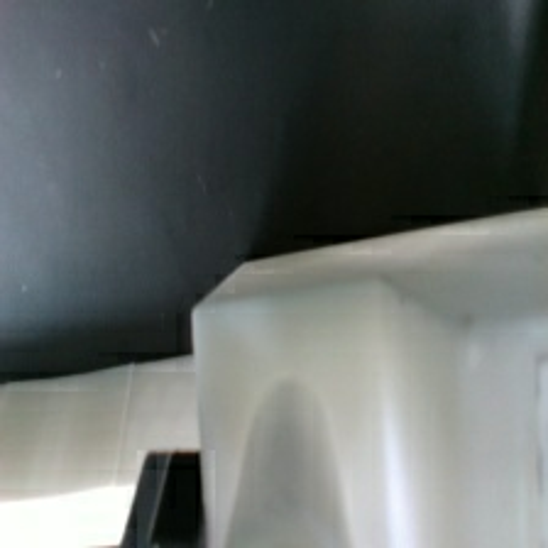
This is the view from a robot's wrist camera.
**Along the viewing direction, how far away is the spot at 20,145, in centimetres? Use a full sentence.**
The z-distance from the camera to the spot at 20,145 is 11.3 centimeters.

**Distance of the spot at 33,231 from the lens, in centimetres? Use a full sentence.**
The camera sees the spot at 33,231 at a depth of 12.4 centimeters.

**Estimate depth: the spot at 505,133. [centimetres] Use a full sentence.**
The depth of the spot at 505,133 is 11.7 centimeters.

**quick check: the spot at 174,236 or the spot at 302,62 closer to cam? Use a full sentence.**
Of the spot at 174,236 and the spot at 302,62, nearest the camera position is the spot at 302,62.

**depth from camera for the spot at 250,111
[centimetres] Use a full sentence.**
The distance between the camera and the spot at 250,111 comes out to 11.1 centimeters.

**Depth estimate for the spot at 123,199, please. [centimetres] Use a full sentence.**
The image puts the spot at 123,199 at a depth of 12.1 centimeters.

**Any idea how far the spot at 505,133 is from the spot at 123,199, in centimetres? Use a full sentence.**
The spot at 505,133 and the spot at 123,199 are 11.7 centimeters apart.

**In the actual world, the spot at 33,231 is how far from the spot at 20,145, in centimetres? Use a full sentence.**
The spot at 33,231 and the spot at 20,145 sit about 1.8 centimeters from each other.

